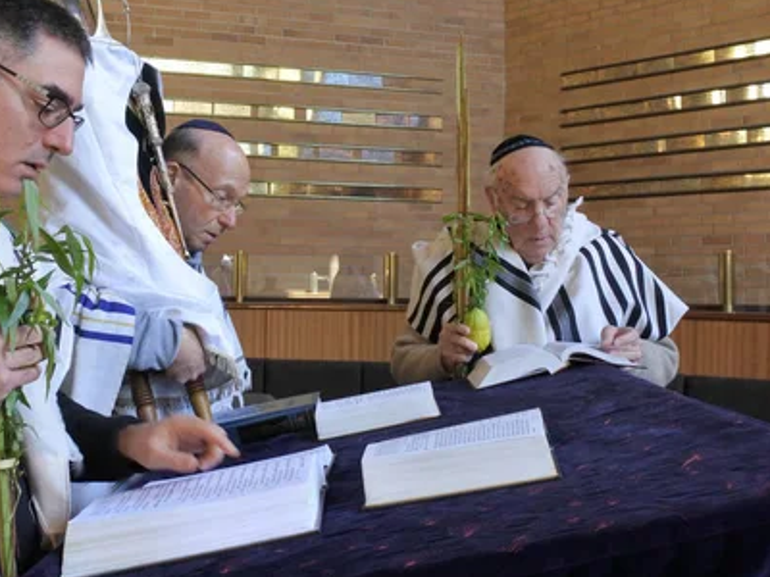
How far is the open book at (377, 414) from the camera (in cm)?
216.2
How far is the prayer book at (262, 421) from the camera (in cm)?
212.5
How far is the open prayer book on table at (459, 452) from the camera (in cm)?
143.9
